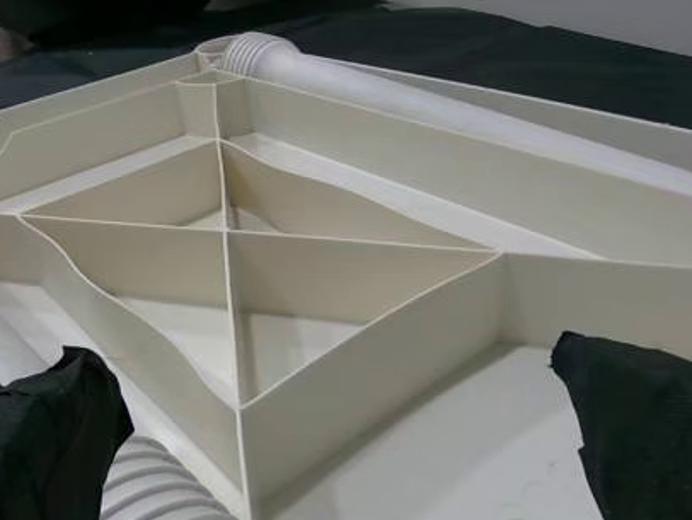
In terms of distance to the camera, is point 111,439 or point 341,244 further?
point 341,244

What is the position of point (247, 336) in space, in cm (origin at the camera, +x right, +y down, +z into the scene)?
(-3.5, 2.7, 24.3)

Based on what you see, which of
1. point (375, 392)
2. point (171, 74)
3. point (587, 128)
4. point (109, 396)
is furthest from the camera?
point (171, 74)

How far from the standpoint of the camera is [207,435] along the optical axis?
0.20 m

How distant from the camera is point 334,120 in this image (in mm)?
374

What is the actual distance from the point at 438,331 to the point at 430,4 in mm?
533

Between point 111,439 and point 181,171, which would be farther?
point 181,171

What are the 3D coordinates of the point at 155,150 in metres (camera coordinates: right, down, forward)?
(-0.113, -0.065, 0.409)

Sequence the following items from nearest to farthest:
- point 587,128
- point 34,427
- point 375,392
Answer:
point 34,427 < point 375,392 < point 587,128

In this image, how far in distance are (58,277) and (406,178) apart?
0.17 metres

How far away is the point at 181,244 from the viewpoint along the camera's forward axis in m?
0.26

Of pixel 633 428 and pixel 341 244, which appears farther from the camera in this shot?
pixel 341 244

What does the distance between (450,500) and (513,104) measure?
8.36 inches

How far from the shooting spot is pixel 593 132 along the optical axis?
30.8cm

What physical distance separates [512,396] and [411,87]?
0.657 feet

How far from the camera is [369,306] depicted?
0.24m

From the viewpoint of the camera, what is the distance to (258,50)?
0.44 metres

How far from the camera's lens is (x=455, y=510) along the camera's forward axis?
17.9 centimetres

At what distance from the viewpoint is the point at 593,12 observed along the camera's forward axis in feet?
1.83

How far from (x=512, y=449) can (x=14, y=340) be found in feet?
0.46

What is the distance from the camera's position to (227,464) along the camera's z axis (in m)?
0.19

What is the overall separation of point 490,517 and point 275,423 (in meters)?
0.06

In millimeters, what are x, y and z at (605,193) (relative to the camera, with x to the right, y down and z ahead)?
(99, -25, 274)
